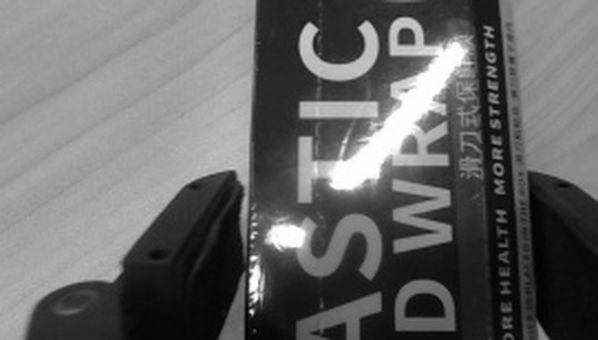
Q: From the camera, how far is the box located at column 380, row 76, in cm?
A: Close to 8.2 cm.
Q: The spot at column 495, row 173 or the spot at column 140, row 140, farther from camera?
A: The spot at column 140, row 140 is more distant.
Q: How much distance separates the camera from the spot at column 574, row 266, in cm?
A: It's roughly 7.0 cm from the lens.
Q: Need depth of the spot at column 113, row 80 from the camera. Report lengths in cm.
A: About 13.6 cm from the camera.
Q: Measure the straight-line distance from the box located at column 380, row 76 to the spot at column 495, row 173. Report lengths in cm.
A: I get 2.6 cm.
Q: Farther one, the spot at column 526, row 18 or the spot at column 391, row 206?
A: The more distant is the spot at column 526, row 18.
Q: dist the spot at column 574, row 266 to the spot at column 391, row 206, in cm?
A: About 2.9 cm, straight-line.
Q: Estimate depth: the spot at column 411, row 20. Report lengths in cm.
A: It's about 8.5 cm away.
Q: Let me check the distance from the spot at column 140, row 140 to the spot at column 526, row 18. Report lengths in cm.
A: Best guess: 12.3 cm.
